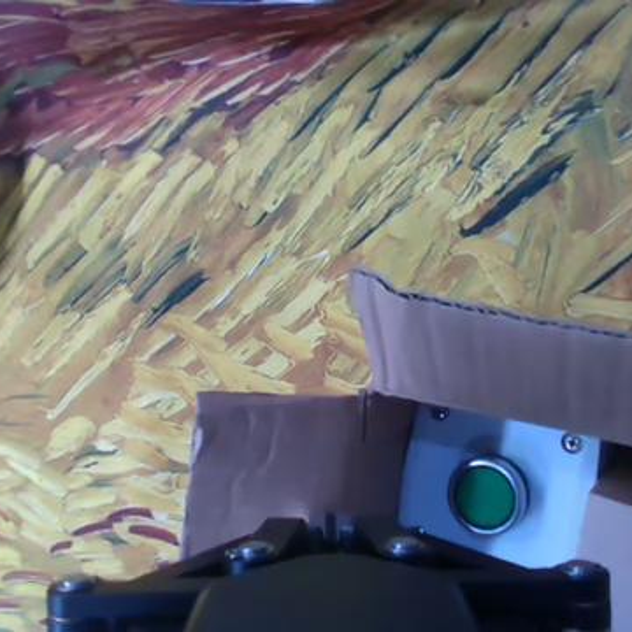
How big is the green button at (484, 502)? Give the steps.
Physical span ≈ 2.4 cm
Endpoints: (484, 466), (484, 529)
Span in the image = 529 - 466 = 63 px
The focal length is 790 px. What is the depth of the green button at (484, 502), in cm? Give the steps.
Depth = focal length × physical span / span in the image = 790 × 2.4 / 63 = 30.1 cm
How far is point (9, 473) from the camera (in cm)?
50.1
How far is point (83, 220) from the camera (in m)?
0.485
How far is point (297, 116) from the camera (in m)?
0.434
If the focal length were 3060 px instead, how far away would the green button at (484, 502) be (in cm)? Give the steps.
Depth = focal length × physical span / span in the image = 3060 × 2.4 / 63 = 116.6 cm
